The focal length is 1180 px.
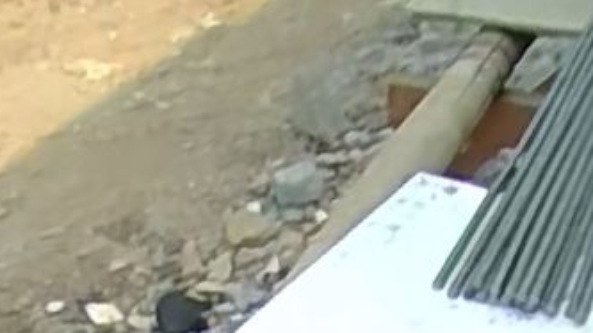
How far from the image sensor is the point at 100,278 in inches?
102.61

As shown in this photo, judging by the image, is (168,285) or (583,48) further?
(168,285)

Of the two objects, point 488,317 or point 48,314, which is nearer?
point 488,317

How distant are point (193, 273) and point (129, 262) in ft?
0.514

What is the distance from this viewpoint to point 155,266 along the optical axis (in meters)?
2.693

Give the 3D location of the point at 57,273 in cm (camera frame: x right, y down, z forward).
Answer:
(-51.6, 23.2, 258.6)

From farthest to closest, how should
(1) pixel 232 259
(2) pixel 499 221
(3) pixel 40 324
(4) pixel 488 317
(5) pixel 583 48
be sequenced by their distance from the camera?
(1) pixel 232 259 > (3) pixel 40 324 > (5) pixel 583 48 > (2) pixel 499 221 > (4) pixel 488 317

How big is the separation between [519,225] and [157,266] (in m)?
1.934

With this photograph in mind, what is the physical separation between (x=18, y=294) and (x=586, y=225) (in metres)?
1.786

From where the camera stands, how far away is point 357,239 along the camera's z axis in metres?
0.824

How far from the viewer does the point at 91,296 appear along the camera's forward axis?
2.505m

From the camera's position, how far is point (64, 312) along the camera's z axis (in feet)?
8.006

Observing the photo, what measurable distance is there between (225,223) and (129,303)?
403 mm

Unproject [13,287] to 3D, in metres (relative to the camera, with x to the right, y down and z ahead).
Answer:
(-0.585, 0.251, 2.476)

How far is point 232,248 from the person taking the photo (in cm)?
273.8

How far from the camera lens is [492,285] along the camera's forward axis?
2.493 feet

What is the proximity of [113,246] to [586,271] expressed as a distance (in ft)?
6.501

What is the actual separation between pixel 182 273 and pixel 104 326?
0.922 ft

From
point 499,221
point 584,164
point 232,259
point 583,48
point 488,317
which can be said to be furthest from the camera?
point 232,259

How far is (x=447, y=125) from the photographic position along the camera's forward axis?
105.3 centimetres

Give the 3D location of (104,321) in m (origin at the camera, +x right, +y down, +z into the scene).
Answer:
(-0.393, 0.317, 2.441)

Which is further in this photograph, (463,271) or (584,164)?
(584,164)

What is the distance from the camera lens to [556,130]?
0.964m
